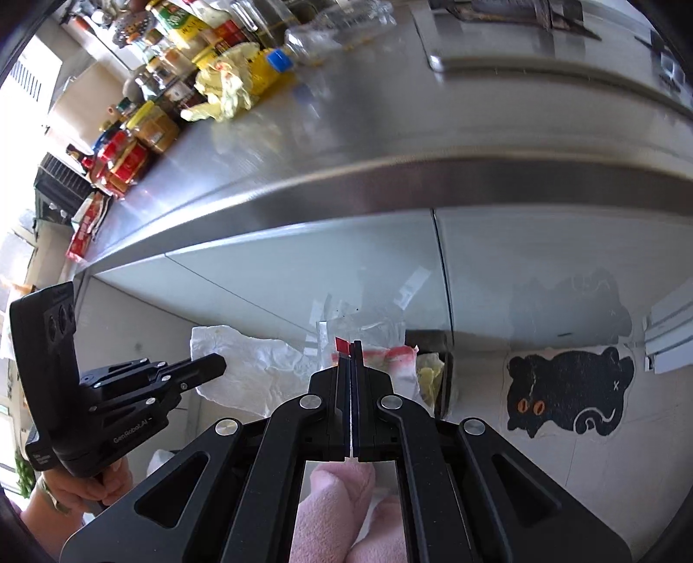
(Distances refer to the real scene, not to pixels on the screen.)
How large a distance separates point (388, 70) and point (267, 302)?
437 mm

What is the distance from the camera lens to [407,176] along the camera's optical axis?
0.397 ft

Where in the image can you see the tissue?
(251, 368)

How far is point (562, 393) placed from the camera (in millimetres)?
584

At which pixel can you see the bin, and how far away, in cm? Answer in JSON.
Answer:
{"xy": [440, 381], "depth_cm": 52.0}

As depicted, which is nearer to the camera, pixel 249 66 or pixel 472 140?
pixel 472 140

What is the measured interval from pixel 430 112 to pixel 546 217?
0.359 feet

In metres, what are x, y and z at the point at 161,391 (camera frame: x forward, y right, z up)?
(0.127, -0.115, -0.067)

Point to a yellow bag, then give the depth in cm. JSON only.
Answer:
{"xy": [225, 90], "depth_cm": 22.0}

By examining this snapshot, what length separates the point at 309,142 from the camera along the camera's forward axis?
0.15m

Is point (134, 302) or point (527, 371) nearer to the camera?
point (527, 371)

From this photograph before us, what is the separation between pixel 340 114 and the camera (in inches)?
6.02

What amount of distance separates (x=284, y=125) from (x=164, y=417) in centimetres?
22.0

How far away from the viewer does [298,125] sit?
0.17 meters

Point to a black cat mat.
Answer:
[571,389]

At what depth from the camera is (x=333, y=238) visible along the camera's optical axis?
0.750 ft

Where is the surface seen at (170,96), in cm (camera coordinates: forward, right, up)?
(33.3, -34.0, 36.4)

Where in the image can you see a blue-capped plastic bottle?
(328, 30)

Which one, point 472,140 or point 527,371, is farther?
point 527,371

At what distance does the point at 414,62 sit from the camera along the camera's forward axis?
0.16 meters

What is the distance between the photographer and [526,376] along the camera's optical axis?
665 millimetres

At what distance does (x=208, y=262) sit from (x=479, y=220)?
12.88 inches
